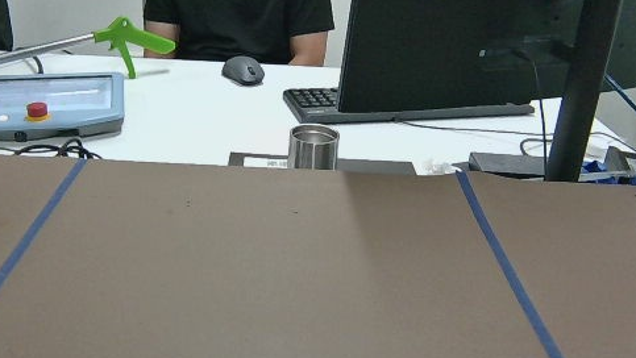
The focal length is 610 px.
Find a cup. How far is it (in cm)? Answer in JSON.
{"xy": [312, 142], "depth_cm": 70.6}
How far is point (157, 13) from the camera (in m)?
1.535
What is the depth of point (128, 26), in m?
1.156
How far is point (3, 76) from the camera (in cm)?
106.7
